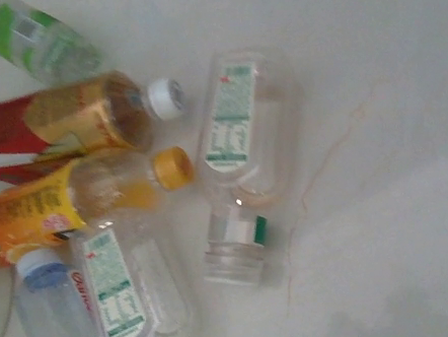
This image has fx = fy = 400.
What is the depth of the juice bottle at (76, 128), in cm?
30.7
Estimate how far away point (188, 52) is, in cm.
35.7
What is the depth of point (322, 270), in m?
0.285
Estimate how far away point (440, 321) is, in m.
0.257
